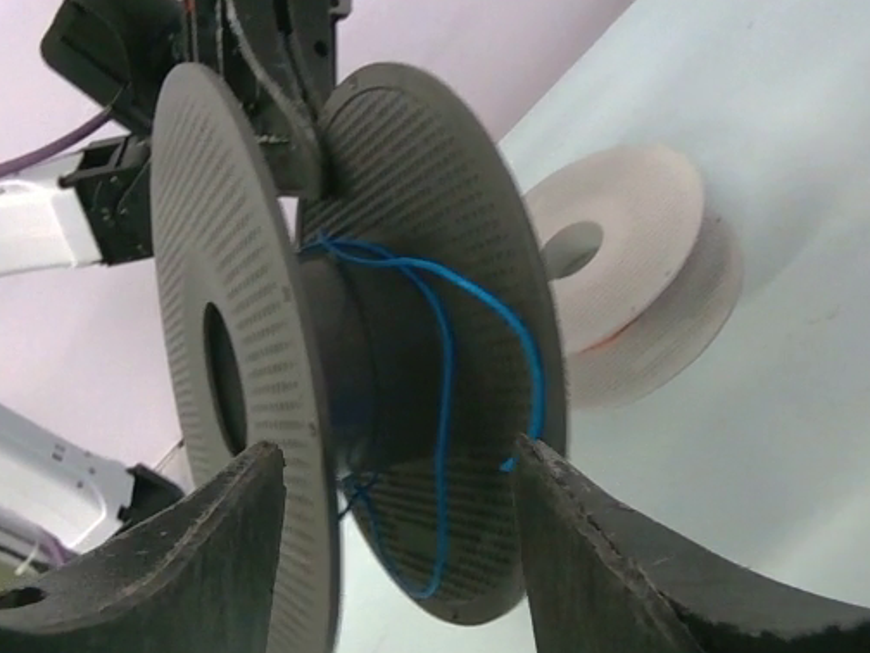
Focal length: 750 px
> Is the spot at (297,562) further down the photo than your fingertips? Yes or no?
yes
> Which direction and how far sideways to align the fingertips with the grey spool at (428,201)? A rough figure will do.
right by 1 cm
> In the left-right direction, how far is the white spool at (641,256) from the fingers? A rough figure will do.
right by 16 cm
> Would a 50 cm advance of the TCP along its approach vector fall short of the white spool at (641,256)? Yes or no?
no
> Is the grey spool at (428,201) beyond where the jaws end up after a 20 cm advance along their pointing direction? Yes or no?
no
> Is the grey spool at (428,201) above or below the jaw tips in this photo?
above
